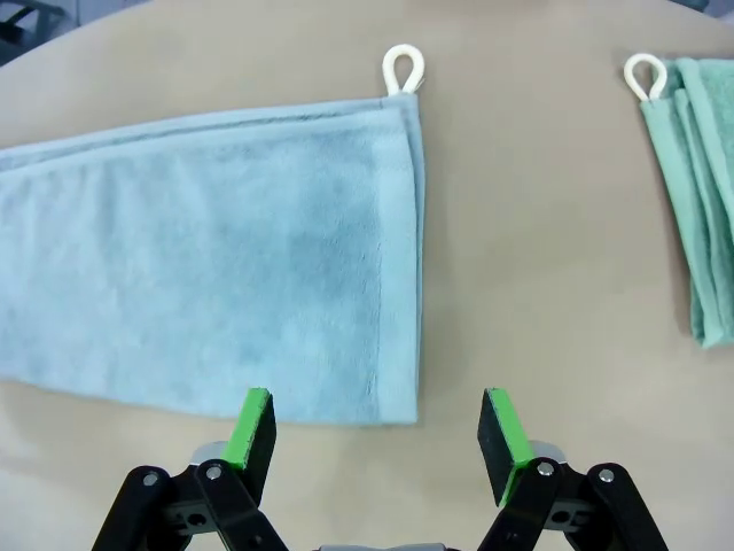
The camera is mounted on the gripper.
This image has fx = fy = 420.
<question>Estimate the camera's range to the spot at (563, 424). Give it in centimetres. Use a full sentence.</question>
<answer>Judging by eye, the spot at (563, 424) is 22.8 centimeters from the camera.</answer>
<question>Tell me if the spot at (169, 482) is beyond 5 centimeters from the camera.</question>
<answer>Yes.</answer>
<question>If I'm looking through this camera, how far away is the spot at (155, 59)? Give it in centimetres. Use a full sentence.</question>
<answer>Judging by eye, the spot at (155, 59) is 20.8 centimeters from the camera.</answer>
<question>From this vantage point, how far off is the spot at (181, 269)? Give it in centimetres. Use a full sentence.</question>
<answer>In camera coordinates, the spot at (181, 269) has a depth of 22.8 centimeters.</answer>
